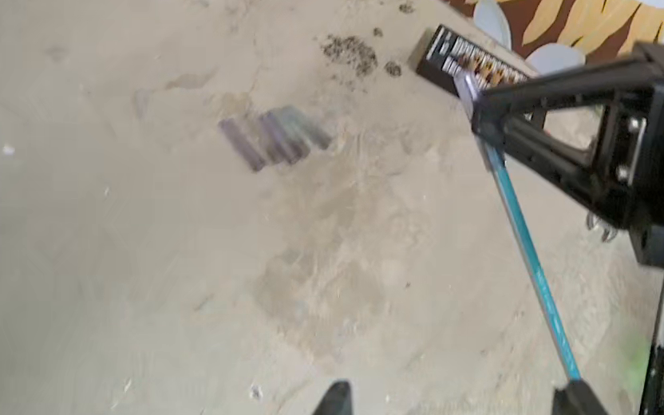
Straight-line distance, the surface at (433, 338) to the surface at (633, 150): 24.2 centimeters.
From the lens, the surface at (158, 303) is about 38.8 centimeters away.
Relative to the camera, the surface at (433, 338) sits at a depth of 41.0 centimeters.
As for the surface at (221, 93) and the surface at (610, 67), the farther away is the surface at (221, 93).
